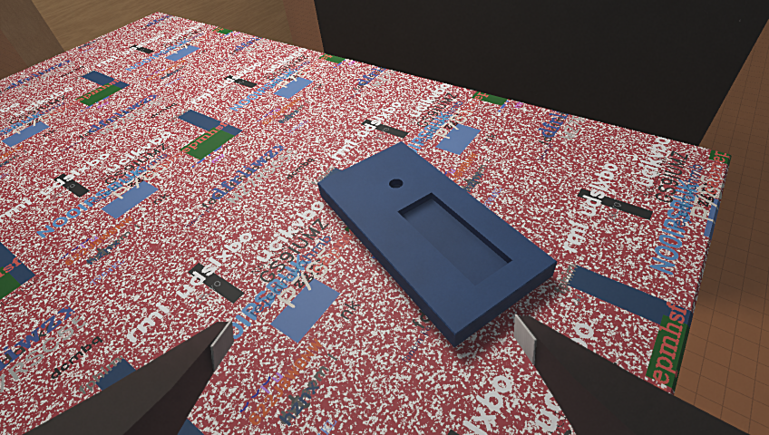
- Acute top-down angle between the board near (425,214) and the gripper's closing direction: 57 degrees
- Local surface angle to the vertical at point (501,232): 90 degrees
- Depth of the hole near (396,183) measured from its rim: 0.005 meters
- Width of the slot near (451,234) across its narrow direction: 0.028 meters
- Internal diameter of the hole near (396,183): 0.010 meters
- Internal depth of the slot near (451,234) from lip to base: 0.006 meters
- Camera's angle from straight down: 44 degrees
